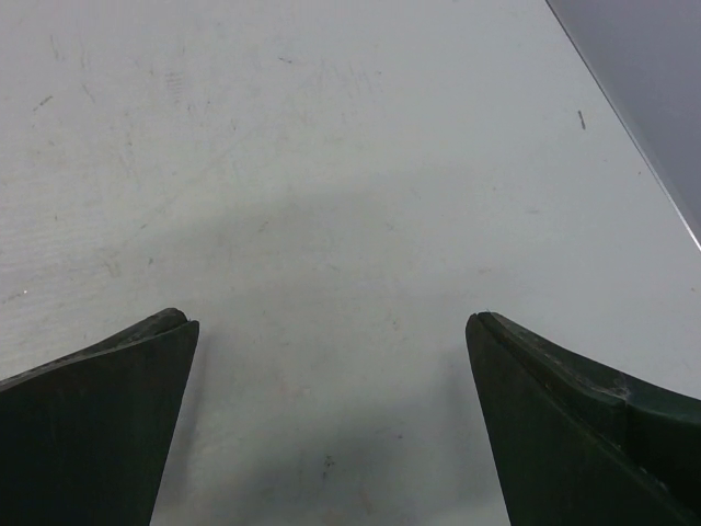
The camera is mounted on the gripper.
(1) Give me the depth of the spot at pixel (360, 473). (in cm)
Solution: Approximately 16.7 centimetres.
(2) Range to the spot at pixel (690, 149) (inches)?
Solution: Approximately 11.7 inches.
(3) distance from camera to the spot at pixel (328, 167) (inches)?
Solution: Around 8.4 inches.
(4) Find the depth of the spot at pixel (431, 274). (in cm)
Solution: Close to 20.6 centimetres.
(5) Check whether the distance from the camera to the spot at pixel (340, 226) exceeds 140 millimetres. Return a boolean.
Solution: True
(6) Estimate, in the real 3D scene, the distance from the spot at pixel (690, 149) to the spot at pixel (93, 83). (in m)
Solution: My estimate is 0.337 metres.
